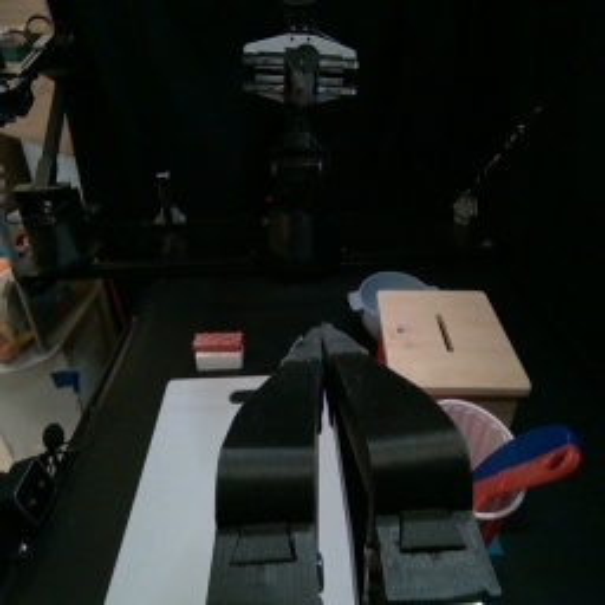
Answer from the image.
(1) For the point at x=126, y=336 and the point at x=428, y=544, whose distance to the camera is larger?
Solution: The point at x=126, y=336
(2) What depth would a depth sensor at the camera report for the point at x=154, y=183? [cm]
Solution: 91.5cm
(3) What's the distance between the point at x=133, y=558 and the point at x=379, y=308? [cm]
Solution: 36.2cm
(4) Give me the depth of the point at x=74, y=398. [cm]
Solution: 84.3cm
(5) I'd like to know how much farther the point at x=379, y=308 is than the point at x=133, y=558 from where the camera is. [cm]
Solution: 11.6cm
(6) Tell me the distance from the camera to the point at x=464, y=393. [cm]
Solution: 40.1cm
